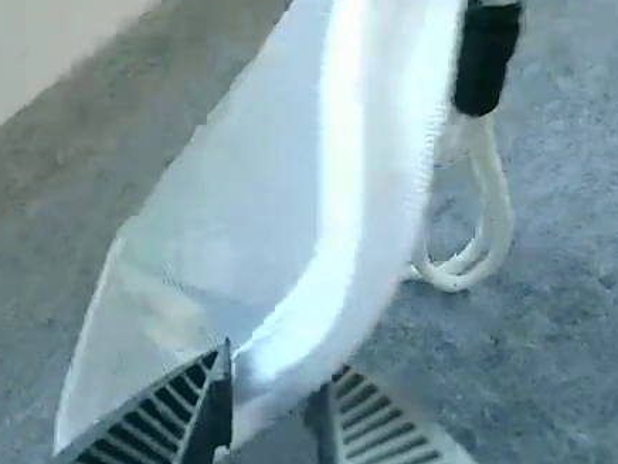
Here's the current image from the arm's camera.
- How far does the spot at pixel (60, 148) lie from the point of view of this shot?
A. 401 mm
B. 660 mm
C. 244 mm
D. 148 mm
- A.
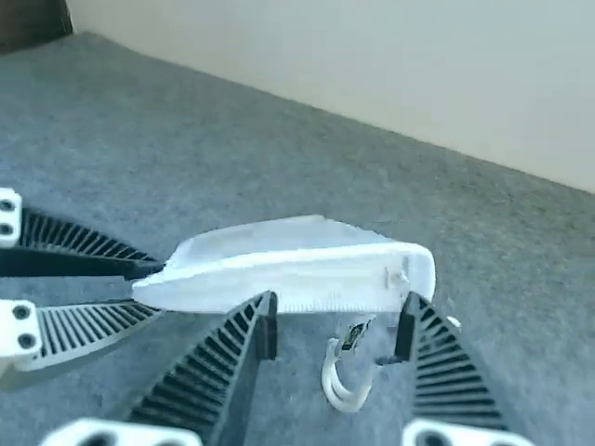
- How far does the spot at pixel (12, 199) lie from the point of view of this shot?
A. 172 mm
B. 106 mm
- A.
